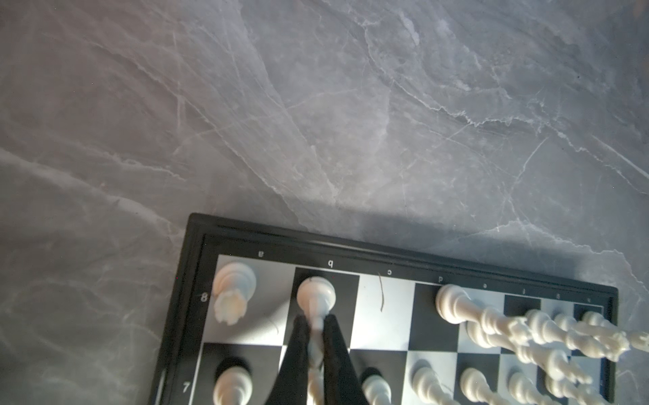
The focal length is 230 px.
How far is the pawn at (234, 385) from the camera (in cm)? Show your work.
Physical size ≈ 1.5 cm
Opposite edges: (215, 385), (252, 385)
Size in the image = 252 − 215 = 37 px
Depth = focal length × physical size ÷ size in the image = 230 × 1.5 ÷ 37 = 9.3 cm
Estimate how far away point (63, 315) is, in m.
0.103
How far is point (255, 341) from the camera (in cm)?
10.5
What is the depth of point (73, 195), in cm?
10.6
